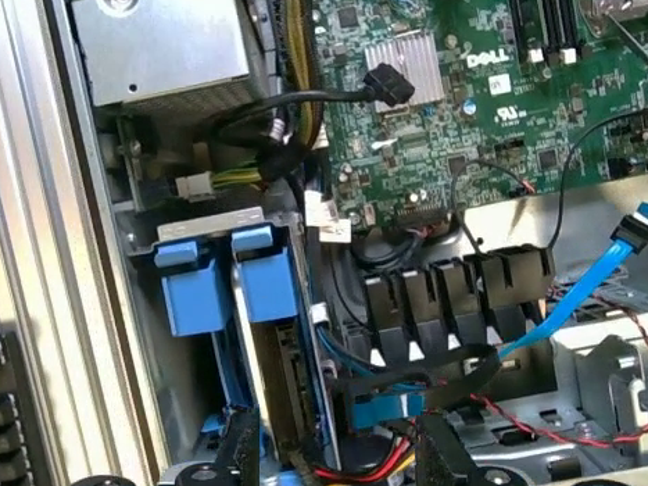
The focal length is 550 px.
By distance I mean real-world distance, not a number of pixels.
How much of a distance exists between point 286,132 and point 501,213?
157 millimetres

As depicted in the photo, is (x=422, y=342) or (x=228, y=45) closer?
(x=228, y=45)

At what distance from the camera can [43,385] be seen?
0.39 meters

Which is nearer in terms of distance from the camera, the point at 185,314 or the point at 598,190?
the point at 185,314

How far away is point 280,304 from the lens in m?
0.23

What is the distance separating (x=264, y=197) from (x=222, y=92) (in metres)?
0.10

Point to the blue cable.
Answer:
(584, 290)

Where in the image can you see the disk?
(267, 300)

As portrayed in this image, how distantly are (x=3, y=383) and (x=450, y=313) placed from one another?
1.003 ft

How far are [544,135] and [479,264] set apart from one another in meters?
0.12

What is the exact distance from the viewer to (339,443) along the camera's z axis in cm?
25.2

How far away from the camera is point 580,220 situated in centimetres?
37.9

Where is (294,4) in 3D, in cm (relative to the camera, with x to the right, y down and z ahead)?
(-1.5, -11.8, 26.5)

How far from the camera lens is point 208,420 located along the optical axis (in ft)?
0.91

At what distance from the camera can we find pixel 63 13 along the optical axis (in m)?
0.20

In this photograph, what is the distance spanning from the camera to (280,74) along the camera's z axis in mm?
356

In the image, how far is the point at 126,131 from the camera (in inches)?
9.30

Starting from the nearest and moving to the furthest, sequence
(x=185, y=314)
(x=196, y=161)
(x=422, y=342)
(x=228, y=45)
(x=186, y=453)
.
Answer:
(x=228, y=45)
(x=185, y=314)
(x=186, y=453)
(x=422, y=342)
(x=196, y=161)

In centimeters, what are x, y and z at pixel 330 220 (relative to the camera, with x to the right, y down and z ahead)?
(0.3, -1.3, 30.0)
